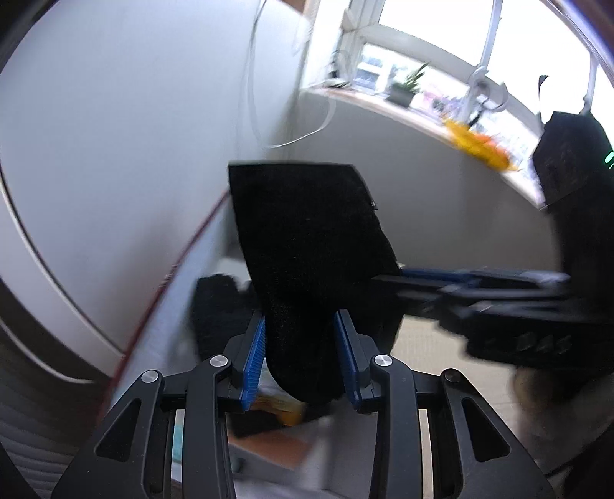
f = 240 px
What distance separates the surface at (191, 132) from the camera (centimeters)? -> I'd estimate 24.6cm.
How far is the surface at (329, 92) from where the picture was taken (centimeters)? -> Somewhere near 52.5cm.
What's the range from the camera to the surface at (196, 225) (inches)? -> 13.9in.
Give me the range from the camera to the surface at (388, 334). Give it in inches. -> Maybe 5.0in.
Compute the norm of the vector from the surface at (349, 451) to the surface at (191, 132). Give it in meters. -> Close to 0.405m.
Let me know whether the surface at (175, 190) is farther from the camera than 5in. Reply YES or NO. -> YES
